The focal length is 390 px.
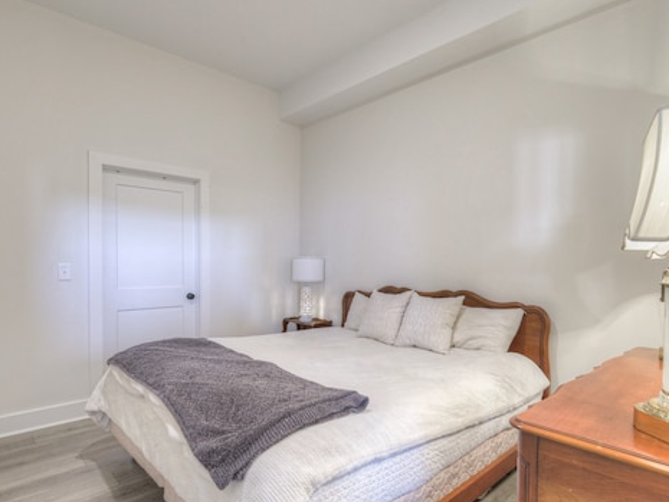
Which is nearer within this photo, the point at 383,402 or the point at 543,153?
the point at 383,402

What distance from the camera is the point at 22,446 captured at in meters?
2.65

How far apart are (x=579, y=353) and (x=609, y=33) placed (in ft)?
6.38

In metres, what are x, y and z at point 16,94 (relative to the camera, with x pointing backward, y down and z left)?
(-3.00, -1.12, 2.28)

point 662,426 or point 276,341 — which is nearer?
point 662,426

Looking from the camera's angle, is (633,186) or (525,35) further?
(525,35)

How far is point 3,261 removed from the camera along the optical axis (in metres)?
2.90

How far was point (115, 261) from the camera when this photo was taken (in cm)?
342

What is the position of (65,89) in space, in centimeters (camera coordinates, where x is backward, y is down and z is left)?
(-319, -123, 206)

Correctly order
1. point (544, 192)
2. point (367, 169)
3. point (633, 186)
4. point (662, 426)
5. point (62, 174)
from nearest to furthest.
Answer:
point (662, 426) < point (633, 186) < point (544, 192) < point (62, 174) < point (367, 169)

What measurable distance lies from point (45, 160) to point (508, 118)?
344 cm

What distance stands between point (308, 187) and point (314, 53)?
139 centimetres

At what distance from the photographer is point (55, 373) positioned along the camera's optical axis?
3070 millimetres

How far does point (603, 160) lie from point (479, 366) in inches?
57.3

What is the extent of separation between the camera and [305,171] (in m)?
4.57

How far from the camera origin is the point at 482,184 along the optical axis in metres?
2.92

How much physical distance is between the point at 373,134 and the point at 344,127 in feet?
1.44

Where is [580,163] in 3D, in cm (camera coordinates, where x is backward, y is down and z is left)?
(-242, -54, -155)

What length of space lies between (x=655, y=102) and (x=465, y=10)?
1.32 metres

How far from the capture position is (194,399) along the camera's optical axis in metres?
1.59

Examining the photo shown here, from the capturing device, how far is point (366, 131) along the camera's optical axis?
386 centimetres

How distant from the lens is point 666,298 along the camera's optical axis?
2.96 ft

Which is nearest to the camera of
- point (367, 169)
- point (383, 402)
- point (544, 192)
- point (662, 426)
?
point (662, 426)
